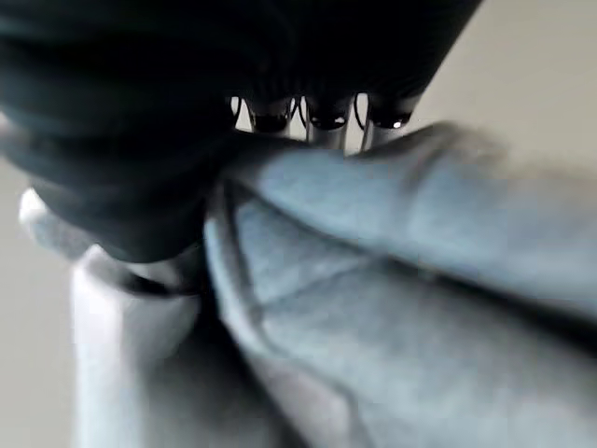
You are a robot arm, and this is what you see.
Given the point at (138, 232) and the point at (562, 409), return the one closer to the camera.
(A) the point at (138, 232) (B) the point at (562, 409)
Answer: (B) the point at (562, 409)
Can you measure the point at (390, 246) to the point at (562, 409)?
(A) 11.7 centimetres (B) 3.6 centimetres (C) 2.0 centimetres (D) 6.5 centimetres
Answer: (B) 3.6 centimetres
Please compare the point at (166, 326) and the point at (390, 246) and say which is nearer to the camera.
(A) the point at (390, 246) (B) the point at (166, 326)
Answer: (A) the point at (390, 246)
